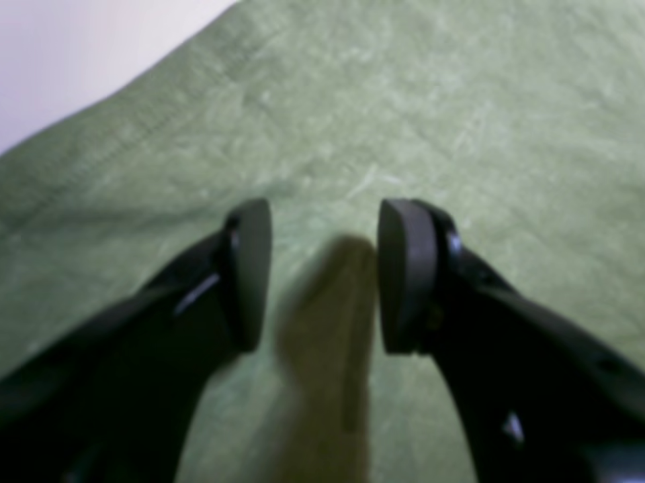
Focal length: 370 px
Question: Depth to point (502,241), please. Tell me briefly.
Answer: Close to 15.4 centimetres.

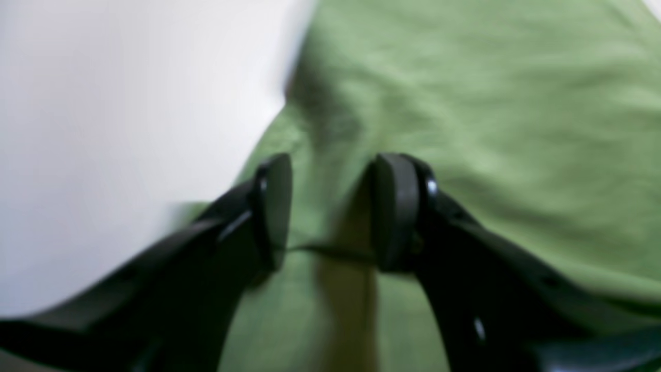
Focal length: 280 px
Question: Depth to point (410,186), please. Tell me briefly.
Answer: Close to 8.6 centimetres.

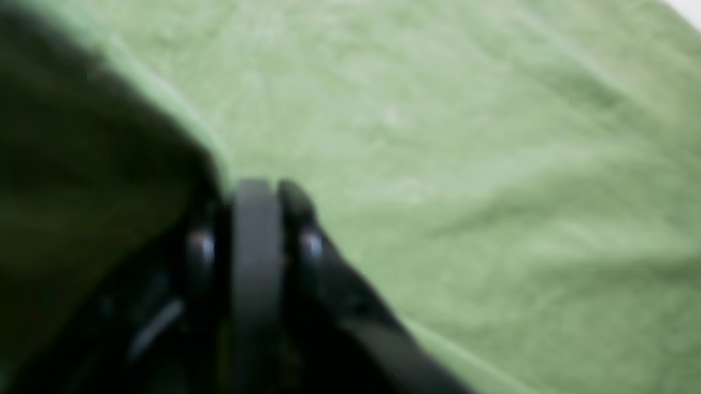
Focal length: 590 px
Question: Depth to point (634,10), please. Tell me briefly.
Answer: Close to 35.8 centimetres.

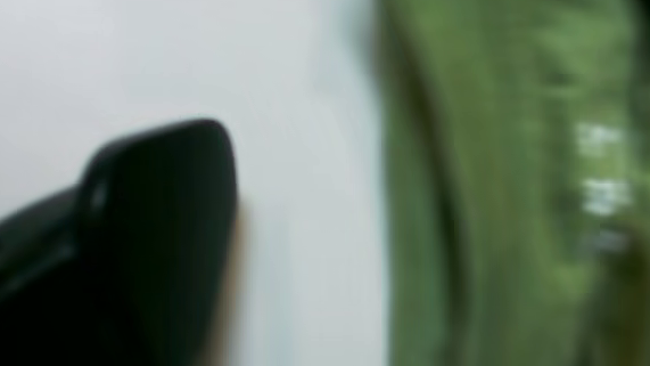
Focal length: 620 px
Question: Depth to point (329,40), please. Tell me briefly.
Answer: Close to 14.3 centimetres.

